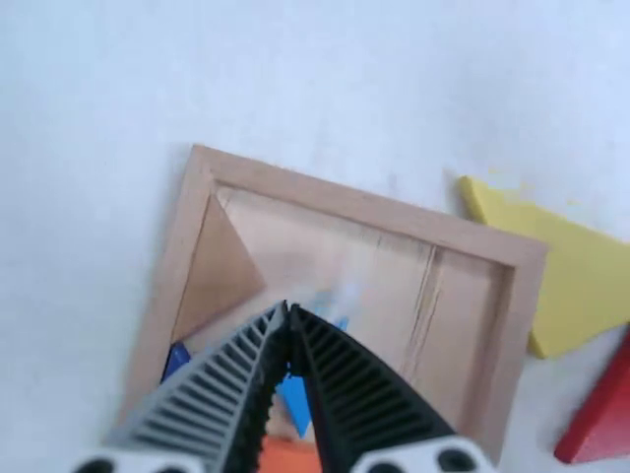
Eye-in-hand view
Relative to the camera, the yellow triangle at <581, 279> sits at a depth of 16 centimetres.
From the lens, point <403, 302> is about 16 centimetres away.
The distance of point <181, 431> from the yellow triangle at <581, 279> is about 14 centimetres.
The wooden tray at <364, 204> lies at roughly 16 centimetres from the camera.
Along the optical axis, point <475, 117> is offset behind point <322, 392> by 7 centimetres.
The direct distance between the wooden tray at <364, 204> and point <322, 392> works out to 8 centimetres.
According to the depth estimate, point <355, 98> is 16 centimetres from the camera.
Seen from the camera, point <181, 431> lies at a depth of 8 centimetres.
